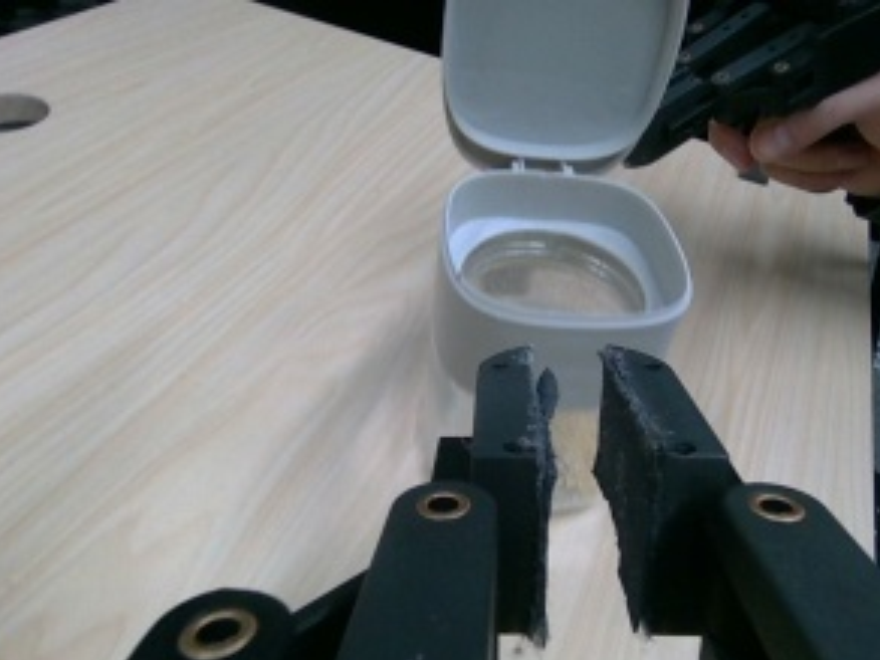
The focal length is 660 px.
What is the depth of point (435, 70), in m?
0.513
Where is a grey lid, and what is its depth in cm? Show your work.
Position in the image: (553, 64)
Edges: (444, 85), (664, 85)
Size in the image = 664 - 444 = 220 px
Physical size ≈ 7.2 cm
Distance from the camera = focal length × physical size / size in the image = 660 × 7.2 / 220 = 21.6 cm
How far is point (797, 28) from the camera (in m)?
0.268
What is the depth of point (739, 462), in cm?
28.5
